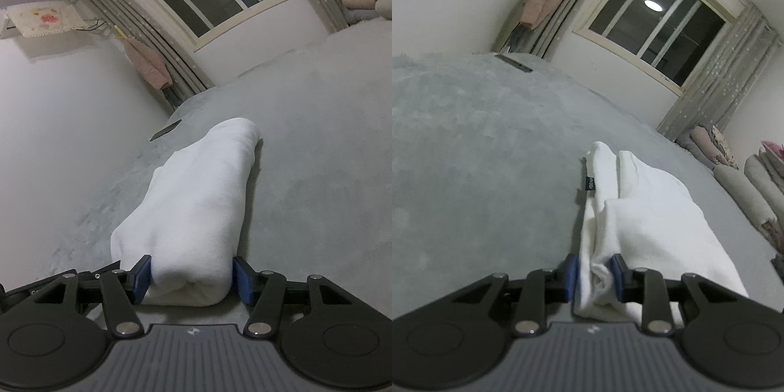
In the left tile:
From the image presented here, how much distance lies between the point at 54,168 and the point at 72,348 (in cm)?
156.7

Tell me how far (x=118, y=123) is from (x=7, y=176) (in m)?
1.08

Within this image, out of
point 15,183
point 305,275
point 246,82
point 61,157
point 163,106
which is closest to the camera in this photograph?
point 305,275

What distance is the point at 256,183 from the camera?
21.7 cm

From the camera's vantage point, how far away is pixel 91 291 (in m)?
0.08

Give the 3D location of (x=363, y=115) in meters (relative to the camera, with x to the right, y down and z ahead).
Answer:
(0.178, -0.090, 0.183)

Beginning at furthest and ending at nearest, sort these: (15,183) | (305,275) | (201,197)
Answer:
(15,183) → (201,197) → (305,275)

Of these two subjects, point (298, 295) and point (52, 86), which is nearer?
point (298, 295)

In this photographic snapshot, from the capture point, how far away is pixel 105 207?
0.55 meters

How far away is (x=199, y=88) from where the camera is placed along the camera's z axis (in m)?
2.19

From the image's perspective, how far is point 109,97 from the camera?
1.84m

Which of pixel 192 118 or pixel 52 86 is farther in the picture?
pixel 52 86

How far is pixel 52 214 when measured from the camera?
1214 mm

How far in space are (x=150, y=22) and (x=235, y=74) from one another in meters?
1.10

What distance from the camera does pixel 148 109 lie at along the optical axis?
2.21 meters

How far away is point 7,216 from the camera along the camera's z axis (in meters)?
0.96

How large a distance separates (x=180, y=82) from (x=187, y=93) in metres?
0.14

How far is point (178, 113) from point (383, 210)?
1.22m

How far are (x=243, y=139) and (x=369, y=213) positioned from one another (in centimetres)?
14.4

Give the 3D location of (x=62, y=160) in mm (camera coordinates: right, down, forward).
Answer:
(-916, -261, 1359)

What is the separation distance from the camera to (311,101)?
289 mm

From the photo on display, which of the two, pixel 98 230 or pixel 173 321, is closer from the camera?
pixel 173 321

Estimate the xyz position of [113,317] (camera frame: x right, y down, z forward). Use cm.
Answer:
(-2.6, 3.8, 6.1)
